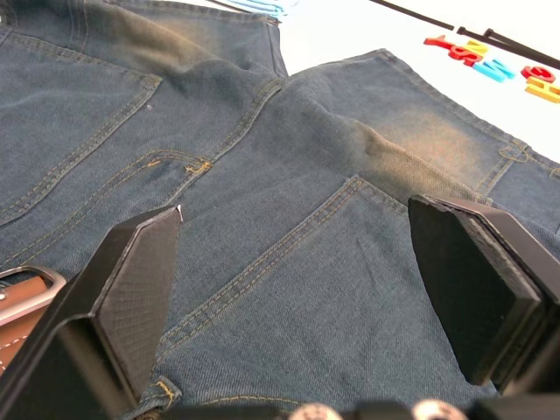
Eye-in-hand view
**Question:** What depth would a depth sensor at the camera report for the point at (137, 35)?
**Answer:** 334 mm

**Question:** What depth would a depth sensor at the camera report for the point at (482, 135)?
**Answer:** 358 mm

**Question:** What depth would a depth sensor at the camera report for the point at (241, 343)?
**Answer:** 177 mm

